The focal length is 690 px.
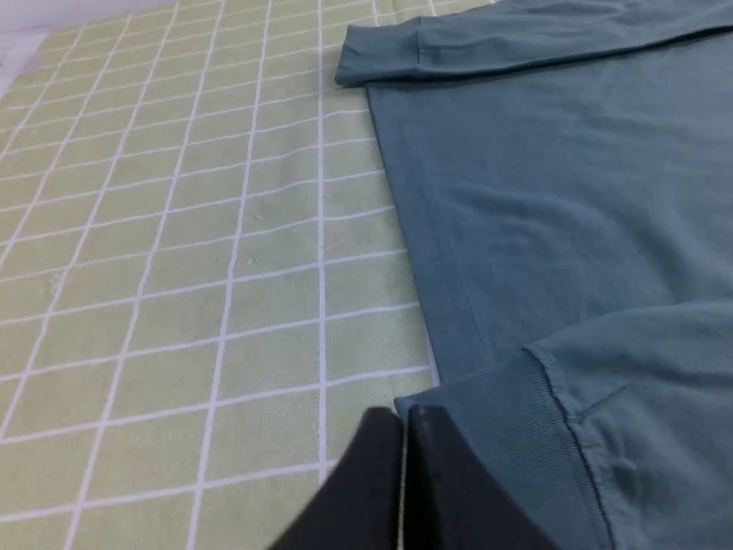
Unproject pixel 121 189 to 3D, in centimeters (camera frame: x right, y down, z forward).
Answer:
(-15.4, -5.4, 44.1)

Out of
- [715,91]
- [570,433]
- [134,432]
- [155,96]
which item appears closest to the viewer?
[570,433]

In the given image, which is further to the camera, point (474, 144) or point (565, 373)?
point (474, 144)

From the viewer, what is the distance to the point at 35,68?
0.633 metres

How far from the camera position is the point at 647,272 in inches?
11.79

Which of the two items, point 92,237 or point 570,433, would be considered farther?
point 92,237

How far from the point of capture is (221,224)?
39.2 cm

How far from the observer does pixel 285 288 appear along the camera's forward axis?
33.9 centimetres

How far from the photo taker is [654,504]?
22.1 cm

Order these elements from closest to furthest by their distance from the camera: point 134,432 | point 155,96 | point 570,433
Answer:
1. point 570,433
2. point 134,432
3. point 155,96

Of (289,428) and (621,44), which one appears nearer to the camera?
(289,428)

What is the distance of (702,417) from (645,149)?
0.567ft

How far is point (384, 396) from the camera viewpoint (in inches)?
10.90

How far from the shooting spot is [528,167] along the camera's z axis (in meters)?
0.374

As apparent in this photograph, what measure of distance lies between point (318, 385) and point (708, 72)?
307mm

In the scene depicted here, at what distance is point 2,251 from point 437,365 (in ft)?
0.912

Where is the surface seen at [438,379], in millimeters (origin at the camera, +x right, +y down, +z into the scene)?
(29, 42, 279)

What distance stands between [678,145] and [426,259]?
15.2 cm

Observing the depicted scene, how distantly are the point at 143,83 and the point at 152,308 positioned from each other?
0.923ft

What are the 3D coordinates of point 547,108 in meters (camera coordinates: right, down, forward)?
(0.109, -0.100, 0.413)

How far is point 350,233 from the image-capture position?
0.362 m

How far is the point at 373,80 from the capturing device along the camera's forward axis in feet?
1.600

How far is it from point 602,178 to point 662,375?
131 millimetres
